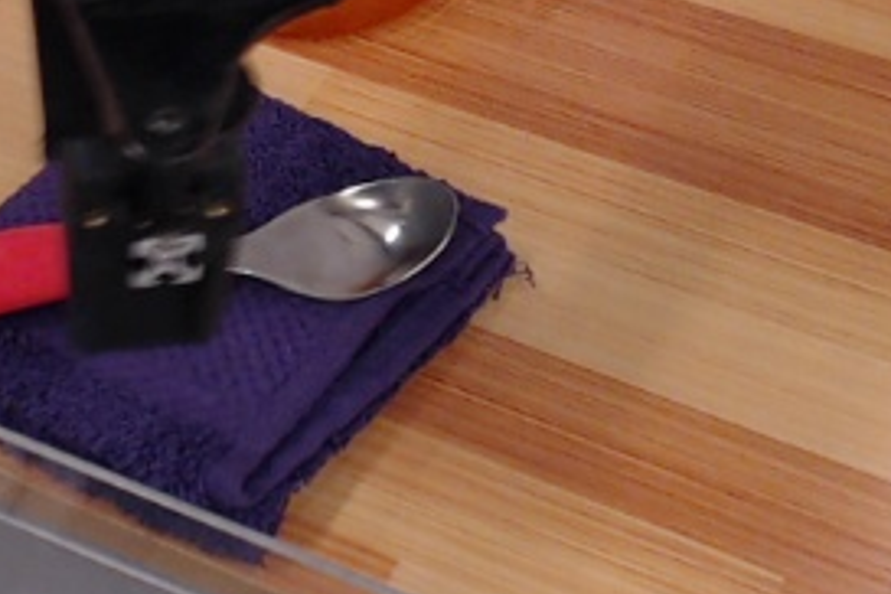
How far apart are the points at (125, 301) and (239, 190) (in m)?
0.038
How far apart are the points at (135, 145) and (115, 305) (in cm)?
5.3
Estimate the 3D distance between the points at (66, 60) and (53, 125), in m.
0.017
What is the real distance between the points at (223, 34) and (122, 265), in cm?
4.7
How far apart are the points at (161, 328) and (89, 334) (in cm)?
1.5
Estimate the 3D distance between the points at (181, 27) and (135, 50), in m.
0.010
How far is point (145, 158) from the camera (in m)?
0.314
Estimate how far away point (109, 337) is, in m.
0.352
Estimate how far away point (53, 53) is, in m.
0.384
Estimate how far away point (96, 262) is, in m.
0.326
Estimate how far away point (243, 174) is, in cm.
32.1
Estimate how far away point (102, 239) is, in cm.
32.3
